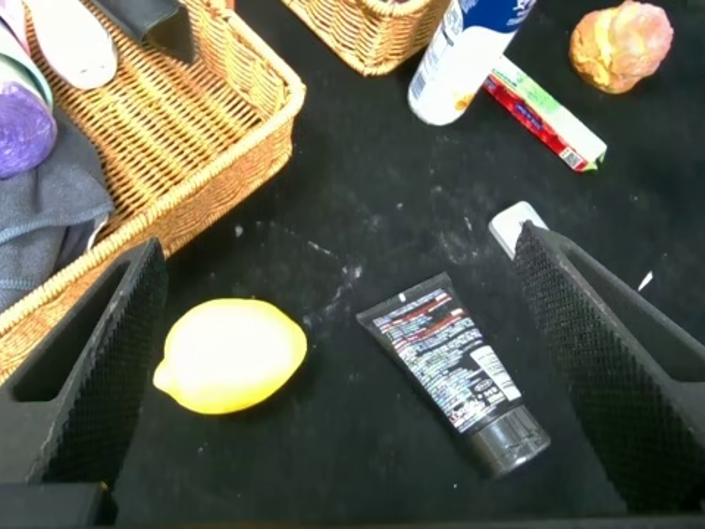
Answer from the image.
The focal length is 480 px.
Query: How far is it from the spot at pixel (422, 498) over to the spot at pixel (91, 153)? In cm, please. Leave out the unit.
Result: 30.7
Query: I need to know: is the spot at pixel (250, 476) over 68 cm from the camera?
Result: no
Query: Is the spot at pixel (257, 285) less than 70 cm out from the lens?
Result: yes
Query: How far into the scene is the spot at pixel (422, 498), counting from the camera? In cm, please. Leave out the unit.
Result: 30.3
Query: Check whether the distance from the camera to the spot at pixel (107, 229) exceeds 13 cm.
Result: yes
Query: Where along the depth axis is the spot at pixel (384, 412), counting from the camera? In cm, please. Leave out the unit.
Result: 31.7
Query: What depth would a depth sensor at the camera report for the spot at pixel (91, 153)? In cm, please. Leave out the unit.
Result: 29.3
Query: Estimate how far from the lens the spot at pixel (221, 178) is. In cm, please. Leave out the unit.
Result: 29.3
